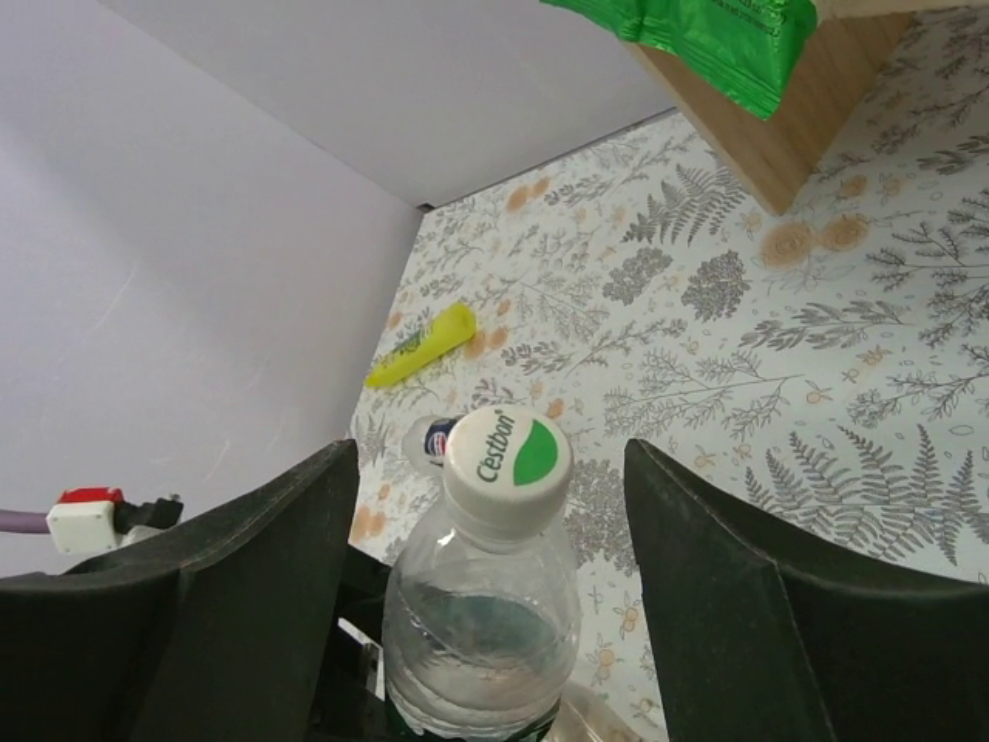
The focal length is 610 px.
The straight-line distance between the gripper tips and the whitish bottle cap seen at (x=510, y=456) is 0.3 in.
